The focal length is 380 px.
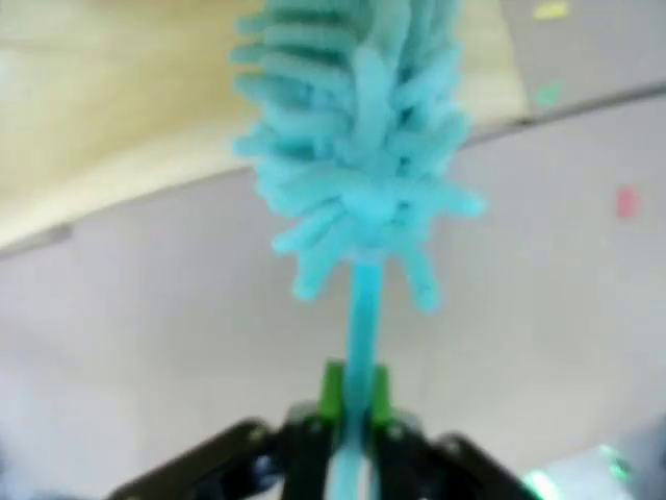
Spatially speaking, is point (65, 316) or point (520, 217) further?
point (65, 316)

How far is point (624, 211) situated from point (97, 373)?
621 mm

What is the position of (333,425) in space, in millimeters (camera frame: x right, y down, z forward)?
(2, 50, 108)

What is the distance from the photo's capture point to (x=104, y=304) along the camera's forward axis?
384 mm

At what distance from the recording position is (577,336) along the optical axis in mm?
315

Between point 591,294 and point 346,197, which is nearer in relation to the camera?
point 346,197

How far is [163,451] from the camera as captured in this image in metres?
0.432

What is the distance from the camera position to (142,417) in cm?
42.1

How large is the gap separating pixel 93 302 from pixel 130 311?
5.7cm

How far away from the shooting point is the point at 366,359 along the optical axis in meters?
0.128

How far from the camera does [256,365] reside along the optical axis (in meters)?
0.371

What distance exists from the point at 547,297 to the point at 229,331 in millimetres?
309

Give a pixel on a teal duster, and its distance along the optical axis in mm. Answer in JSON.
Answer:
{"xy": [354, 156], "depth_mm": 125}

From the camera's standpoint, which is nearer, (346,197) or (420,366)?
(346,197)

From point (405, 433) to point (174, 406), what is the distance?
384mm

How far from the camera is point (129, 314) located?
0.381 meters

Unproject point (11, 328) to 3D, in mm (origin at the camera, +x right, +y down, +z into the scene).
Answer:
(-477, 103, 430)

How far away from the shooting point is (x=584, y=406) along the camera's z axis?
0.332m
